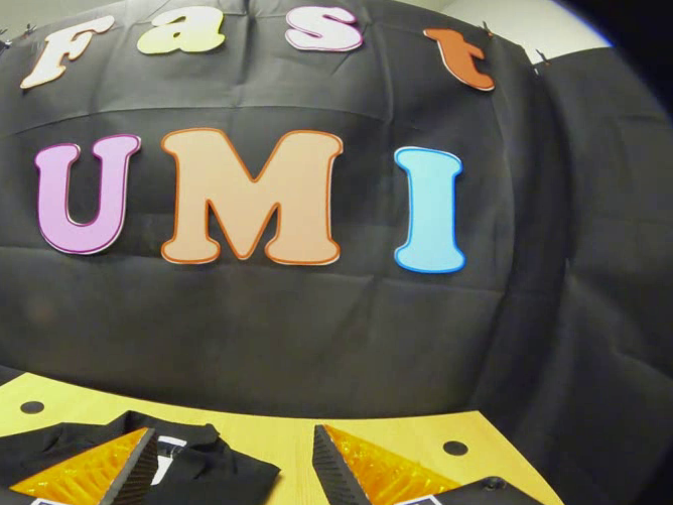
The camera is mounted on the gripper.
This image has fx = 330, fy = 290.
Q1. Which is farther out, the spot at pixel [217, 359] or the spot at pixel [59, 454]? Answer in a sentence.
A1. I'd go with the spot at pixel [217, 359].

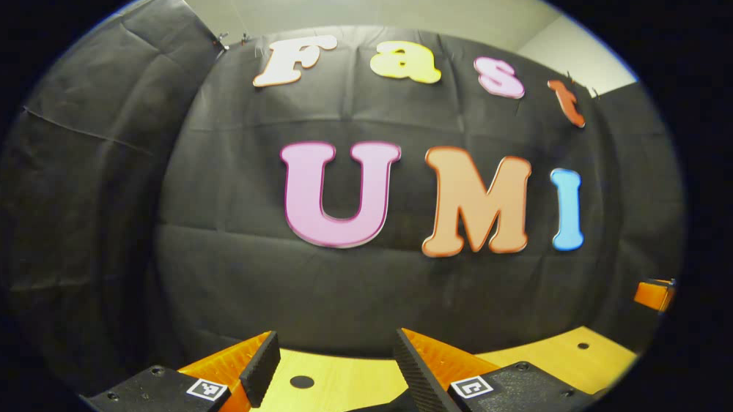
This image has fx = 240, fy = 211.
Q2. Which is farther out, the spot at pixel [371, 69] or the black booth wall at [336, 302]? Answer in a sentence.
A2. I'd go with the spot at pixel [371, 69].

